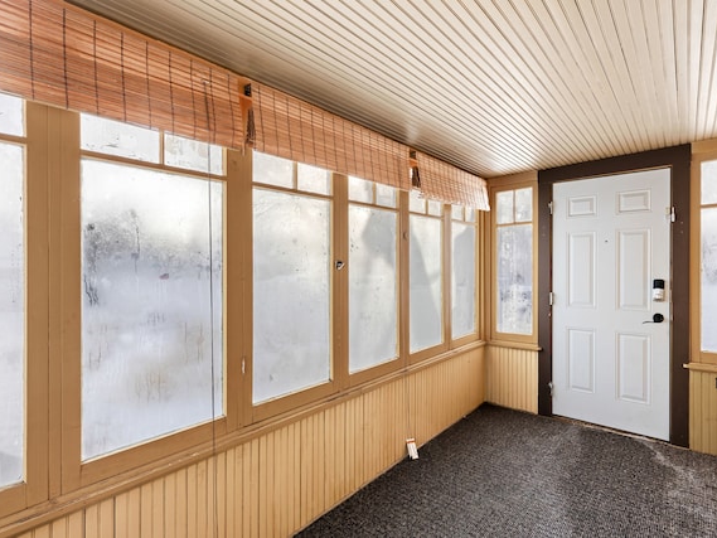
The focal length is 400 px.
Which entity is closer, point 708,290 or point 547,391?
point 708,290

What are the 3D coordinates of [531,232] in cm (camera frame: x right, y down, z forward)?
(180, -38, 407)

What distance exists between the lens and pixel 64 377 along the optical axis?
57.6 inches

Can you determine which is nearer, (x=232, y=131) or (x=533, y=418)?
(x=232, y=131)

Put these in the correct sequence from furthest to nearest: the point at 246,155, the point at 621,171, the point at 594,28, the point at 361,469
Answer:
1. the point at 621,171
2. the point at 361,469
3. the point at 246,155
4. the point at 594,28

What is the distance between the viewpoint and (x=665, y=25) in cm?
157

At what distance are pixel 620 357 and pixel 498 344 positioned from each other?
1.13m

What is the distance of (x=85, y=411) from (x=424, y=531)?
1845 mm

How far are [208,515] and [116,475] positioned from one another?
0.51 m

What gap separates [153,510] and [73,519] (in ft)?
0.96

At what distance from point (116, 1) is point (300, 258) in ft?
4.56

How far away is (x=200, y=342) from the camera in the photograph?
6.17ft

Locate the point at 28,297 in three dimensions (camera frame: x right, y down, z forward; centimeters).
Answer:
(-113, 10, 139)

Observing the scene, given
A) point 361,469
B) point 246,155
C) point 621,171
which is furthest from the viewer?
point 621,171

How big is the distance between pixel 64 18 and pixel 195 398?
1560 mm

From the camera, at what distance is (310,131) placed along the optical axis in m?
2.25

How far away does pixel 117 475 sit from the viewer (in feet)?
5.20

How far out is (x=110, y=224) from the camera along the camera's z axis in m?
1.61

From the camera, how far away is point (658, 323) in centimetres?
334

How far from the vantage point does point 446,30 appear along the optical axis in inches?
63.4

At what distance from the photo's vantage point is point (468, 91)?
216 cm

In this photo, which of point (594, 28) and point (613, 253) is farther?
point (613, 253)

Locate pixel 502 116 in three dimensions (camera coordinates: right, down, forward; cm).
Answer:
(93, -98, 252)
